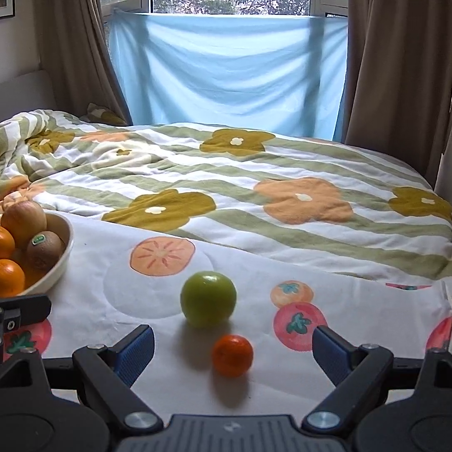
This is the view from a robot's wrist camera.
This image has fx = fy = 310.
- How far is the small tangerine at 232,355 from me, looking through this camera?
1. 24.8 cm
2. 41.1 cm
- 1
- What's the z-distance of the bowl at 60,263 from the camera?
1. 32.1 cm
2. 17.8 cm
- 1
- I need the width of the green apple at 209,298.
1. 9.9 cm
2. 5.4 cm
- 2
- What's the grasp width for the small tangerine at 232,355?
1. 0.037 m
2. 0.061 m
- 1
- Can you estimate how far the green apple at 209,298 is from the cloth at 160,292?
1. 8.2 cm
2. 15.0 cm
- 1
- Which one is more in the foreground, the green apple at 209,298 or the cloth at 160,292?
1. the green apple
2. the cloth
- 1
